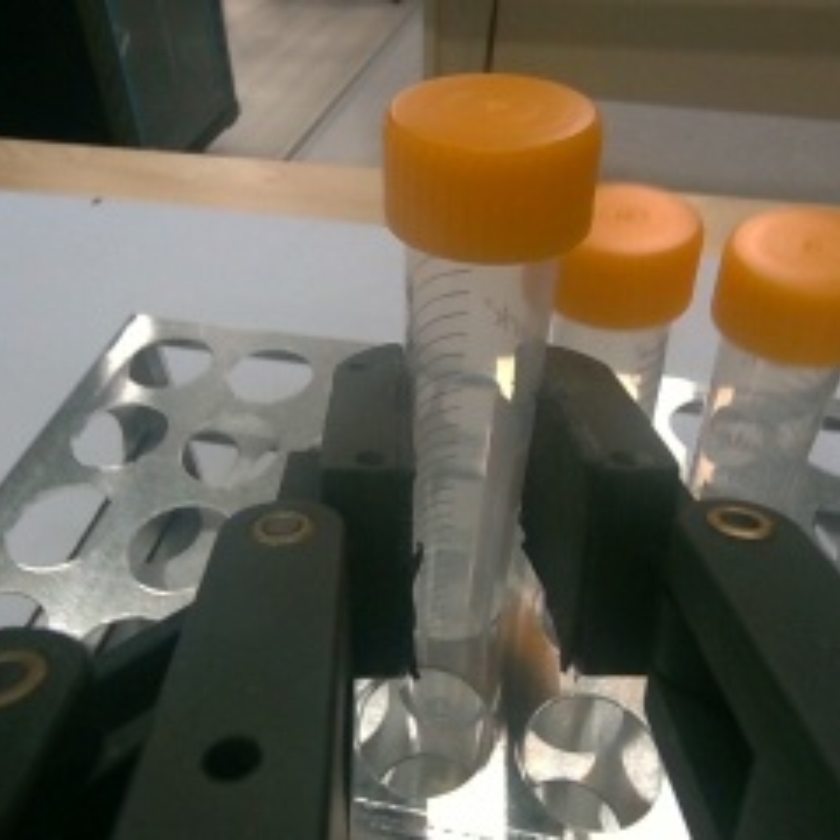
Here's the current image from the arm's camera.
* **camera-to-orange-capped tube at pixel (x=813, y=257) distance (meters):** 0.09
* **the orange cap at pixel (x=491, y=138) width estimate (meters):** 0.02
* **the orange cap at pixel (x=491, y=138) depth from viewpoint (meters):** 0.06
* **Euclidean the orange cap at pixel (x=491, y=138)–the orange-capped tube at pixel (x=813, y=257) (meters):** 0.05
